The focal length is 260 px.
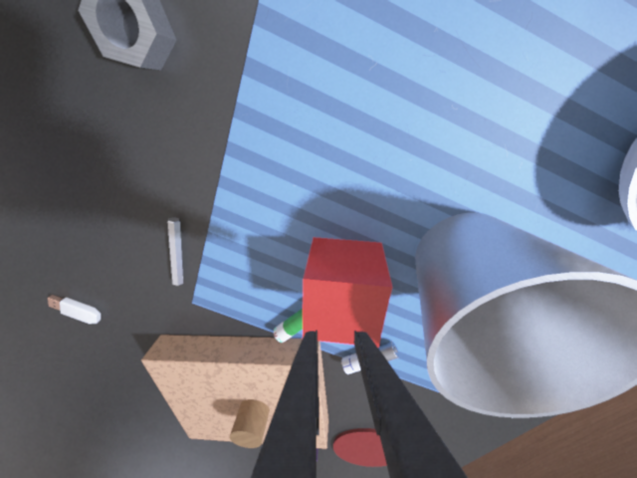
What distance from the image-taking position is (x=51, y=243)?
213 millimetres

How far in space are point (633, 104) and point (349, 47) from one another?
147mm

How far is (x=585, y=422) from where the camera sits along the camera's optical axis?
1.295m

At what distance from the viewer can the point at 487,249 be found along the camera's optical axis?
11.7cm

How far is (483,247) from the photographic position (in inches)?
4.73

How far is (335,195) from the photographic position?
0.169 m

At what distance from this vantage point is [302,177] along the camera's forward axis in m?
0.165

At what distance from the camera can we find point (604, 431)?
4.318 feet

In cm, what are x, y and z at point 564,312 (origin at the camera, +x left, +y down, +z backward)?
(-13.2, 3.9, -13.7)

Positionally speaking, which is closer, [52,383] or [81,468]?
[52,383]

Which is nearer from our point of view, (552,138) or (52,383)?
(552,138)

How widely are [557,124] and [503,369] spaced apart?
0.449 ft

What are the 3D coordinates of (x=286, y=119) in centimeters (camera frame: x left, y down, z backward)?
(1.9, -7.0, -14.9)

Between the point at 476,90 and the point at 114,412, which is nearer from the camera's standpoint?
the point at 476,90

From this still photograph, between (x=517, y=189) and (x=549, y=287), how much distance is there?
0.059 m

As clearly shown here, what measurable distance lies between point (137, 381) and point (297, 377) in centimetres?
32.8

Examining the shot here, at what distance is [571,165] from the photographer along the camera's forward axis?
14.7cm
